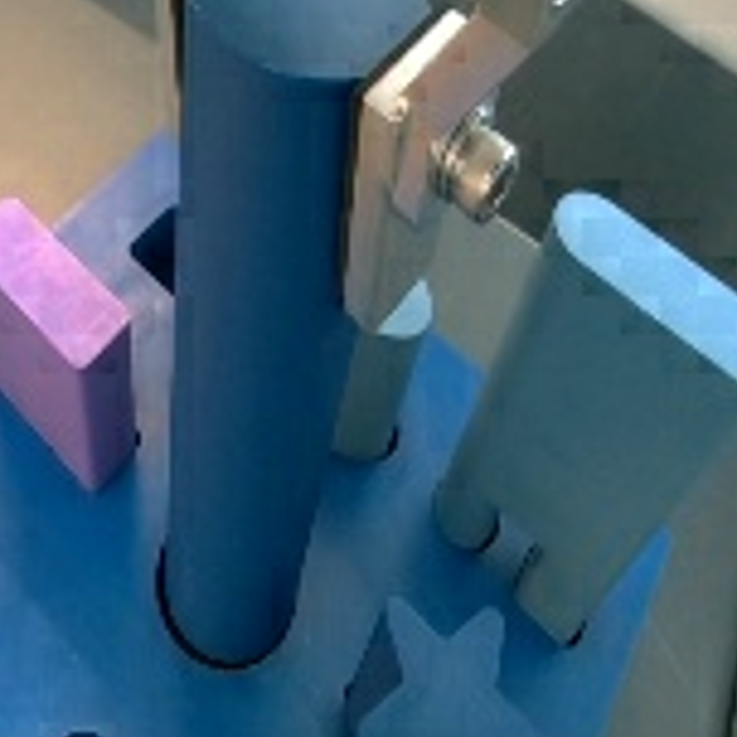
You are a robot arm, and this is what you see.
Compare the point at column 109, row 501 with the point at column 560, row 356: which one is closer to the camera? The point at column 560, row 356.
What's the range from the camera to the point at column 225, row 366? About 151 mm.
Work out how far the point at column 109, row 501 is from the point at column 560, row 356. About 138 mm apart.
